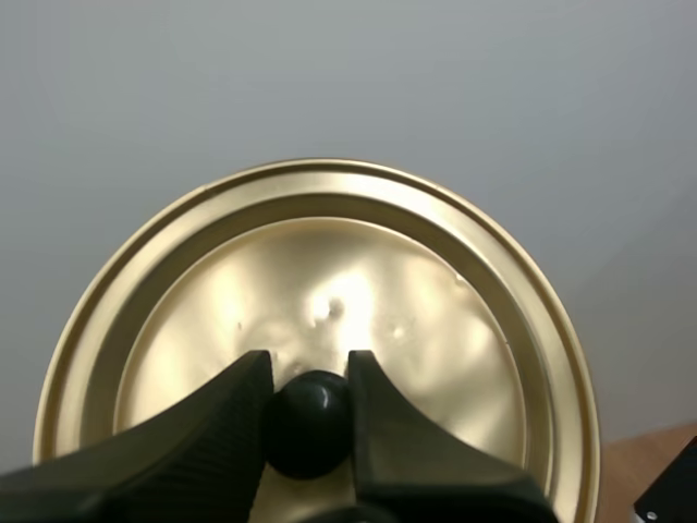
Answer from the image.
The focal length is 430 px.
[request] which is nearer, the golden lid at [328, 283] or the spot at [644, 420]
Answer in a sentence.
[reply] The nearer one is the golden lid at [328, 283].
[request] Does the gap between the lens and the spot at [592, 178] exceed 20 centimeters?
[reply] Yep
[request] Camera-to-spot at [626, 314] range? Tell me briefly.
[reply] Close to 53 centimeters.
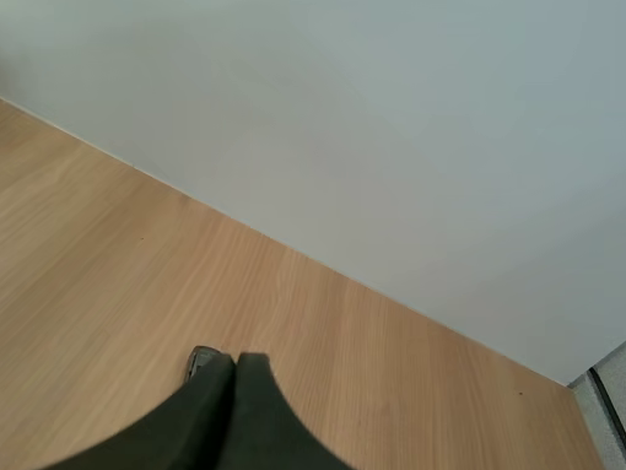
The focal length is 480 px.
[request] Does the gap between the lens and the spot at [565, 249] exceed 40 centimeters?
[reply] Yep
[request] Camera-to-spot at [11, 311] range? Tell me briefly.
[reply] Close to 34 centimeters.
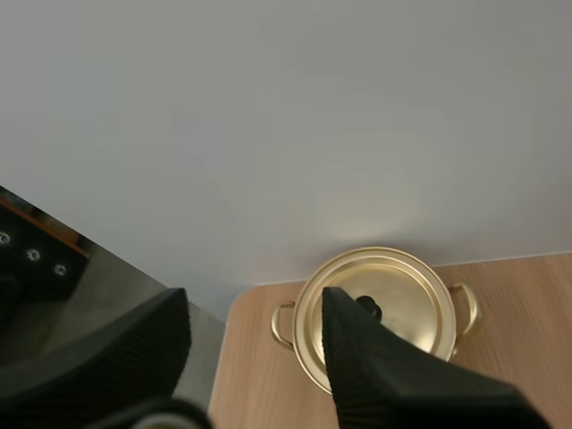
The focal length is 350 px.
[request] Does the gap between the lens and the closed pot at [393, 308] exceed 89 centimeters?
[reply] Nope
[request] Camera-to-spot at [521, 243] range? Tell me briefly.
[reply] Close to 39 centimeters.
